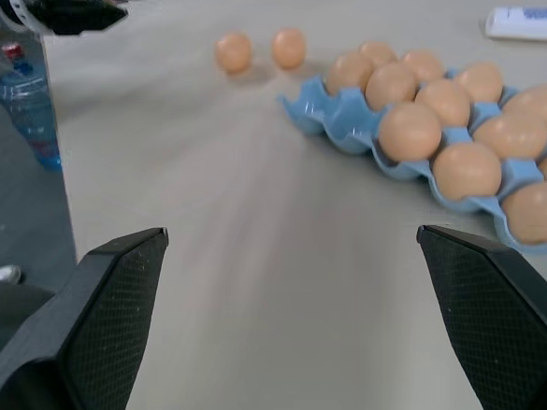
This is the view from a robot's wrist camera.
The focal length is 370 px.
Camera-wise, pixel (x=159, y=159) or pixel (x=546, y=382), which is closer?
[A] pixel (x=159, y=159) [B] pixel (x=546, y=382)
B
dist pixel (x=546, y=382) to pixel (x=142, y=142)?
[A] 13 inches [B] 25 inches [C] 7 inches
A
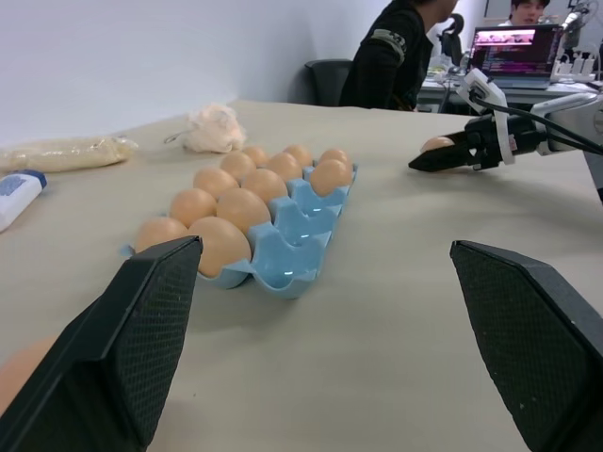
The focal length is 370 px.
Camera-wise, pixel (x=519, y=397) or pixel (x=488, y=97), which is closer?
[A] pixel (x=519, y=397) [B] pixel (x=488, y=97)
A
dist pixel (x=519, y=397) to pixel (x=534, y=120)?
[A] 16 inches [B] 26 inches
A
